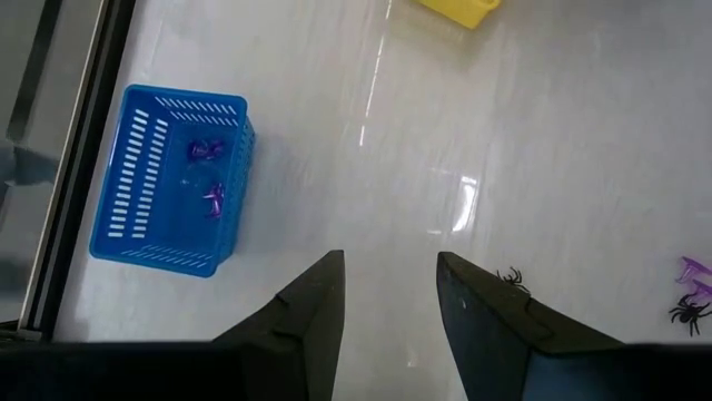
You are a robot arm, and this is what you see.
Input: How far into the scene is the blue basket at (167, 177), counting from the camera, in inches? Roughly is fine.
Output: 14 inches
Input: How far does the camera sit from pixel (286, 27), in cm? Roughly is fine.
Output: 37 centimetres
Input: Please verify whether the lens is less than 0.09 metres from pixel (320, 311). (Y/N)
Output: Y
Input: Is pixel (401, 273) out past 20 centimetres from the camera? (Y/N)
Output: Y
